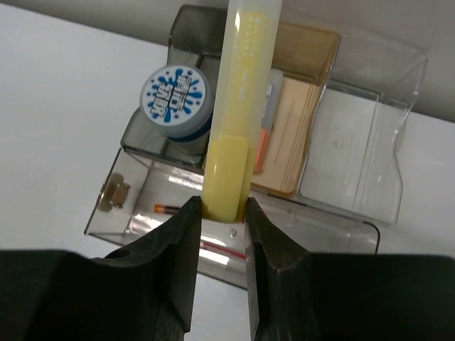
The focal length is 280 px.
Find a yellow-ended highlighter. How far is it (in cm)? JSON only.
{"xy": [252, 23], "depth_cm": 12.2}
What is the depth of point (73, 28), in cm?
36.7
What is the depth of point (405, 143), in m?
0.292
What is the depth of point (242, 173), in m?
0.132
